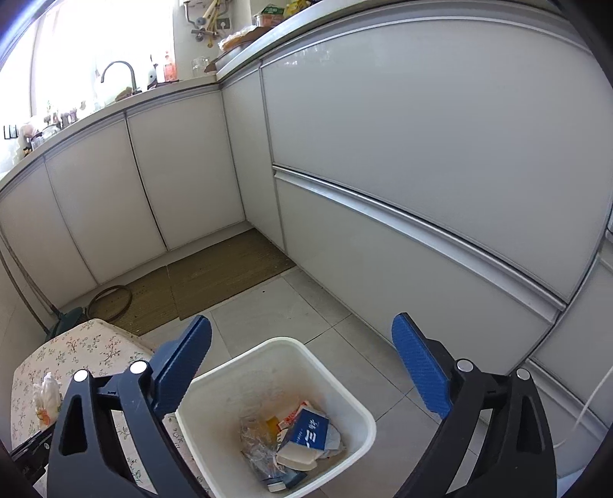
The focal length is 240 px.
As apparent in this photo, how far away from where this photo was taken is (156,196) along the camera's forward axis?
0.826m

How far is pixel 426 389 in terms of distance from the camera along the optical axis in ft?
0.225

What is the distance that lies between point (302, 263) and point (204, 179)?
22.22 inches

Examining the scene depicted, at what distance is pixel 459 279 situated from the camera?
0.967 ft

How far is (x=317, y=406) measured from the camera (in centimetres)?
42.6

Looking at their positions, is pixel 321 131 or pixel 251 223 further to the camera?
pixel 251 223

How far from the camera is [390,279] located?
0.436 m

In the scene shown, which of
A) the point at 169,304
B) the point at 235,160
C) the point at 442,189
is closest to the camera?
the point at 442,189

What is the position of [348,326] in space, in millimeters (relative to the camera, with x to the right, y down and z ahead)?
(141, 217, 676)

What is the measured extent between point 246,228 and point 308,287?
524 mm

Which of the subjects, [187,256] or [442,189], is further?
[187,256]

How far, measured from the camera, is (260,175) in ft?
2.528

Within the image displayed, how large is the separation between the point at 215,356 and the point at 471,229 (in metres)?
0.697

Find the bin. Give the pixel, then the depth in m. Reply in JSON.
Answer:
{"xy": [356, 406], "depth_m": 0.253}

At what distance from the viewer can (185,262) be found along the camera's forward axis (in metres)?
1.020

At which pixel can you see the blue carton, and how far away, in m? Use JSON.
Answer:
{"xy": [306, 431], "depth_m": 0.339}

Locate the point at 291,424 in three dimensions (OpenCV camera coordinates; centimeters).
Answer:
(-2.0, 33.2, 37.1)

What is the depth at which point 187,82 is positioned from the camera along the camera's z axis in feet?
2.147

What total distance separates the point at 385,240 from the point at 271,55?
1.709 ft
